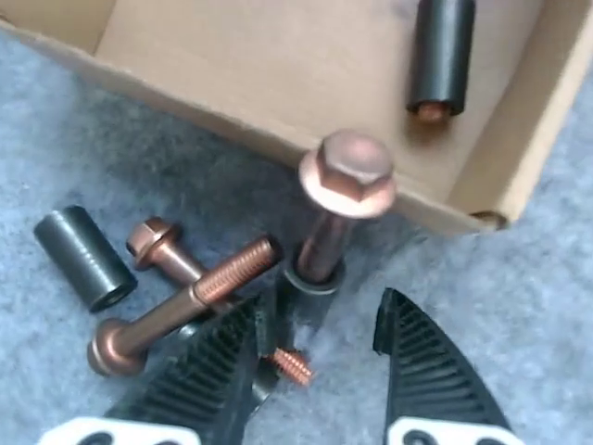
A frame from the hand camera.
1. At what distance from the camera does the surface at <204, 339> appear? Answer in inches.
Approximately 4.0 in.
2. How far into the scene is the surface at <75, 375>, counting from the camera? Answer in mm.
Approximately 148 mm.
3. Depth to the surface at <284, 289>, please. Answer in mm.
Approximately 107 mm.
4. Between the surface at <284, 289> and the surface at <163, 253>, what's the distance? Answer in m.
Approximately 0.048 m.
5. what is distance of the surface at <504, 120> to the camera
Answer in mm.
Approximately 113 mm.
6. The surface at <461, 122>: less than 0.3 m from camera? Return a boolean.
True
